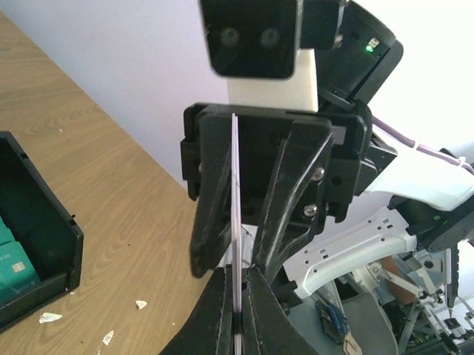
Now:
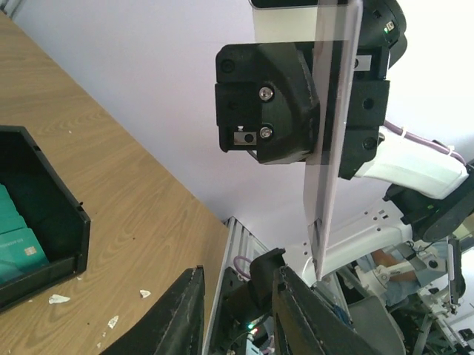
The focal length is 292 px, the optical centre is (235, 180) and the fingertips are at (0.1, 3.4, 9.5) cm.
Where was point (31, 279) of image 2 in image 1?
[20, 302]
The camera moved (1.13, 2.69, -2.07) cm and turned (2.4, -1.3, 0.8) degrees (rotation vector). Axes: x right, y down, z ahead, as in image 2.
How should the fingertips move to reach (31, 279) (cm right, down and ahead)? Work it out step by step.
Match in image 1: (20, 302)
Lens distortion: small
With the camera's turn undone = (20, 302) rotated by (-2.4, 1.3, -0.8) degrees = (28, 317)
Disparity in y = 317 - 279 = 38 px
Pixels from centre = 317 - 180 = 137 px
Depth = (focal length · move down - pixels from centre · move ahead) / disparity = (292 · 2.69 - 137 · (-2.07)) / 38 = (785.48 - (-283.59)) / 38 = 1069.07 / 38 = 28.1 cm
Right of the camera ≈ -20.0 cm
Down from the camera ≈ 9.8 cm
Offset = (right, down, depth) - fingertips = (-20.0, 9.8, 28.1) - (0.1, 3.4, 9.5) = (-20.1, 6.4, 18.6) cm
Would the fingertips close on that exact spot? no
